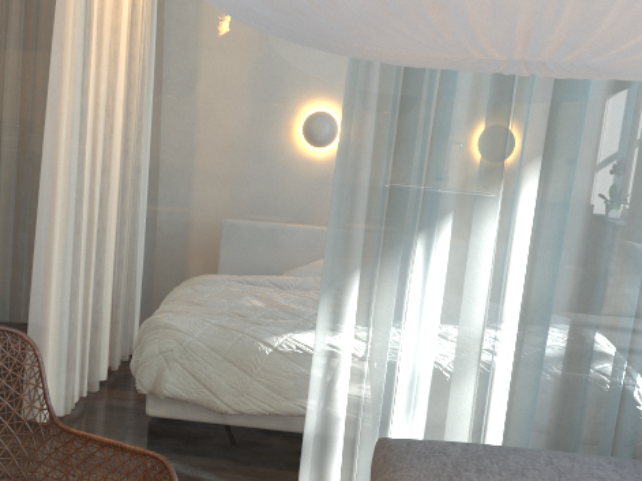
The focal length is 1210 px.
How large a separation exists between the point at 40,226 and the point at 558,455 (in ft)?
5.74

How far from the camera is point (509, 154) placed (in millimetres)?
3763

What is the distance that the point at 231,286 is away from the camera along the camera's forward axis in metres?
3.84

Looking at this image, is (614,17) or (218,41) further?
(218,41)

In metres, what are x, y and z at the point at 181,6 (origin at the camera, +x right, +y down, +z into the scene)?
(-0.43, -0.70, 3.77)

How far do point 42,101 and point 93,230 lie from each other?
0.43 metres

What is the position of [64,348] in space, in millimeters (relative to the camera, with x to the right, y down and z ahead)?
(-835, 345, 3878)

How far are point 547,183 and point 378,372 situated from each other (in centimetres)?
76

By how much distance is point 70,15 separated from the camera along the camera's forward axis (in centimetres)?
379

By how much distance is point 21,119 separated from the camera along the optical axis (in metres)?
3.82

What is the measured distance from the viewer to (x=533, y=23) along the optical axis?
2.08 m

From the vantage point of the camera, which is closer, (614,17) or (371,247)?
(614,17)

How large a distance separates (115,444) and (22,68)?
1.33 meters

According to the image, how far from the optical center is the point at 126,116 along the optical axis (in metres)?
3.80

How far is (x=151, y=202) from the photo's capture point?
3.82 m

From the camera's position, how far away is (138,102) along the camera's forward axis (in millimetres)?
3800

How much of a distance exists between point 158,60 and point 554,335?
148 centimetres

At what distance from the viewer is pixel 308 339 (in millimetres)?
3839

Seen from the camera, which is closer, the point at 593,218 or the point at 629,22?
the point at 629,22

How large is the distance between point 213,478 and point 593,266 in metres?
1.36

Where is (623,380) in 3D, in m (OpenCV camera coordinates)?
(0.93, 0.44, 3.80)
